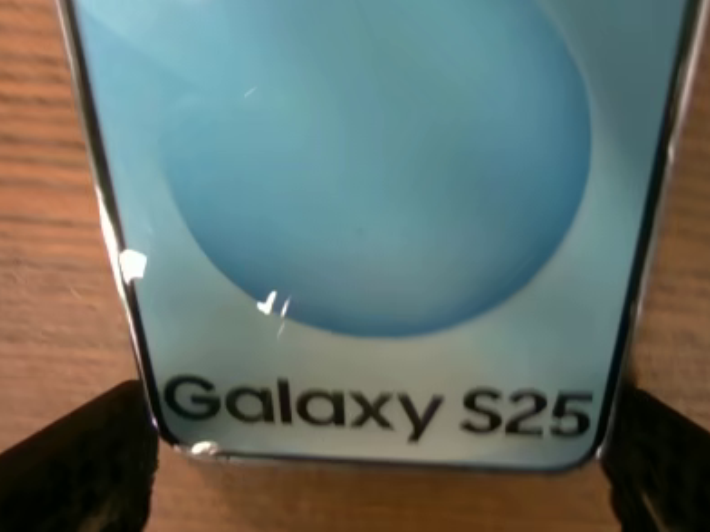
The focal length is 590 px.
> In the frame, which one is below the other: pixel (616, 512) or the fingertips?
pixel (616, 512)
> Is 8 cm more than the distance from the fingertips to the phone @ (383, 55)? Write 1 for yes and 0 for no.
1
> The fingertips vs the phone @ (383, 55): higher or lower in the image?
lower
